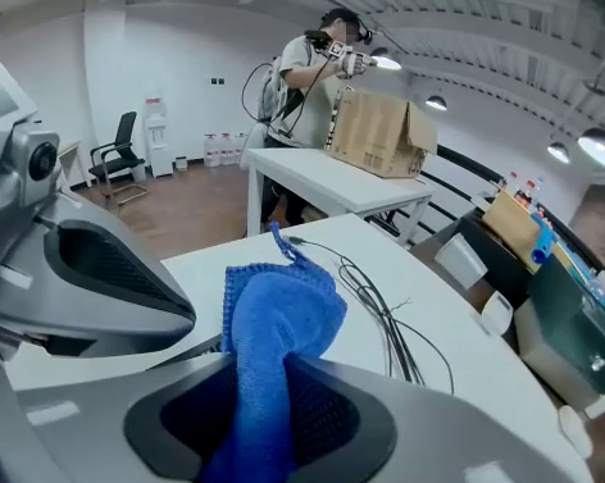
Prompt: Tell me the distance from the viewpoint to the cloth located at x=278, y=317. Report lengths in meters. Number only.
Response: 0.100

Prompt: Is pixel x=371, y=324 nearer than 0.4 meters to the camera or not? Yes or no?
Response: yes

